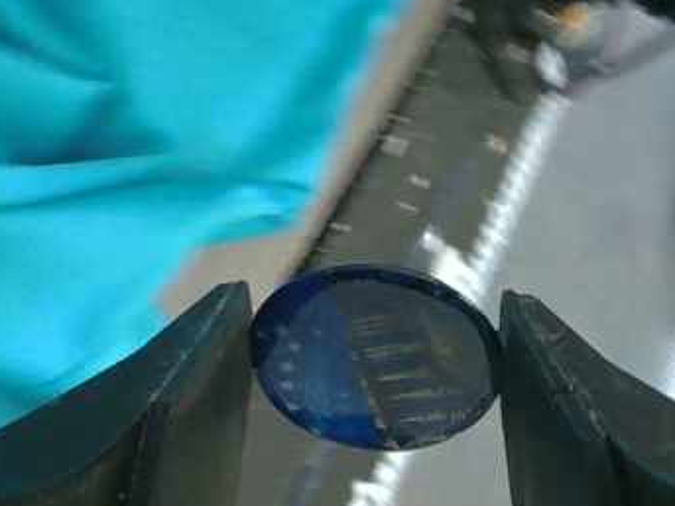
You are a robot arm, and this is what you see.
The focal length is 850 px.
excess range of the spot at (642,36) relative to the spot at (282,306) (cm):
54
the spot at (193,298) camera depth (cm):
34
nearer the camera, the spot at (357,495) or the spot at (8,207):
spot at (8,207)
